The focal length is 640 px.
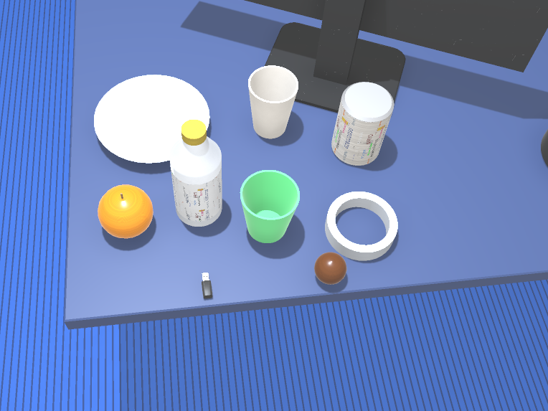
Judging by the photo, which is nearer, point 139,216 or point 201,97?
point 139,216

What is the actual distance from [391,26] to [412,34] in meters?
0.033

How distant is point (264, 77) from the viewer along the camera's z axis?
950 mm

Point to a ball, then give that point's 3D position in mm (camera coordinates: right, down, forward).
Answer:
[330,268], at (73, 81, 828)

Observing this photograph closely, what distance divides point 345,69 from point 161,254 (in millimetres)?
413

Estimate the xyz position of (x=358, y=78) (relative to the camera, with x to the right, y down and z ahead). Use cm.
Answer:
(13.8, -20.8, 105.2)

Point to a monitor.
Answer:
[400, 16]

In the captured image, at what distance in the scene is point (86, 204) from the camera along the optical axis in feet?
2.963

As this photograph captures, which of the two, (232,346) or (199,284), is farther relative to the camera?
(232,346)

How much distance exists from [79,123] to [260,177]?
31.7 cm

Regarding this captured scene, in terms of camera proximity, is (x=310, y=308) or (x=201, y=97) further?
(x=310, y=308)

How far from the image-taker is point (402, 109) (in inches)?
40.76

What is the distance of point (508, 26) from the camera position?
893 mm

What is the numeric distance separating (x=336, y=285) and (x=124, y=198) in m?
0.303

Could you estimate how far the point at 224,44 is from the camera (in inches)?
42.84

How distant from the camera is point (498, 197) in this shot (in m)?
0.954

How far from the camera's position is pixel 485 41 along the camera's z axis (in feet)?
3.034

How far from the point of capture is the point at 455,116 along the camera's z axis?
1034 mm

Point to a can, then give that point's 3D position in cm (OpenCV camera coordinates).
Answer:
[361, 123], at (12.1, -11.3, 88.2)

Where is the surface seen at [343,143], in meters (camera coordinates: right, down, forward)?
(0.102, -0.091, 0.934)
